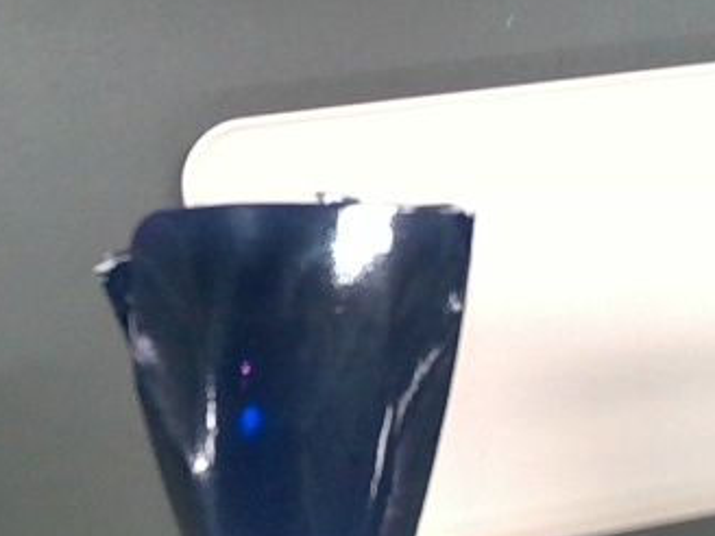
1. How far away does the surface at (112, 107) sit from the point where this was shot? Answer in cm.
approximately 41.4 cm
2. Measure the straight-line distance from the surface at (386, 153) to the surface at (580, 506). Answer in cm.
approximately 22.6 cm
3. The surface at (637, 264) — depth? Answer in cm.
approximately 46.3 cm
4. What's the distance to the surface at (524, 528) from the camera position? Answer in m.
approximately 0.468 m
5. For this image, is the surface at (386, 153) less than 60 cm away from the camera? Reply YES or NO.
YES
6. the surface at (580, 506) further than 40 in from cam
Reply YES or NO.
NO
